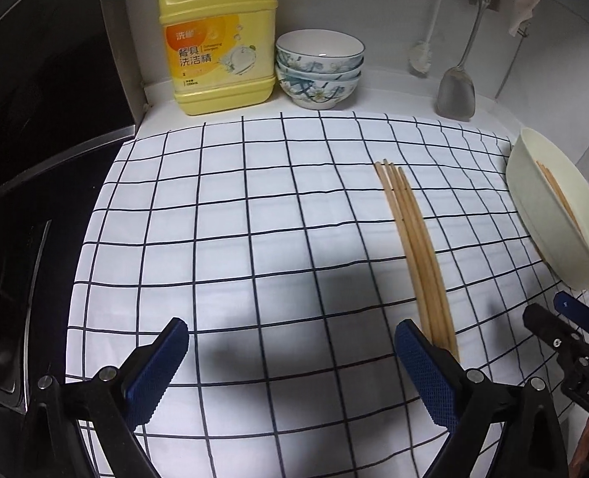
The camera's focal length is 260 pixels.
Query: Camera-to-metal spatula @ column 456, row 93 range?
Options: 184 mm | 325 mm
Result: 325 mm
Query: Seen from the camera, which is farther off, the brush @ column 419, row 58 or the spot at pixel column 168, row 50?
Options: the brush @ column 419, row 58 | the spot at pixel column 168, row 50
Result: the brush @ column 419, row 58
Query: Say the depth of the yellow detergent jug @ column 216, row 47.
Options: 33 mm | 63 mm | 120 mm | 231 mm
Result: 231 mm
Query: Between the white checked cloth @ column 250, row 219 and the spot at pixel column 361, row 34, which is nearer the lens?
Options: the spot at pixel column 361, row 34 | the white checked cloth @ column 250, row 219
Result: the white checked cloth @ column 250, row 219
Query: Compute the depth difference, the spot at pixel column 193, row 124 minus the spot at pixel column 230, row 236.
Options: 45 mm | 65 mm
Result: 65 mm
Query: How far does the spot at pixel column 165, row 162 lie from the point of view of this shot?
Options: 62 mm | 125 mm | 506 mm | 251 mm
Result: 251 mm
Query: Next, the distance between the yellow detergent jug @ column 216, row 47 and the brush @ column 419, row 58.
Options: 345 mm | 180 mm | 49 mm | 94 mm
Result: 345 mm
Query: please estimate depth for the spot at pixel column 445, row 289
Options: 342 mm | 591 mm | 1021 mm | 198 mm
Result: 198 mm
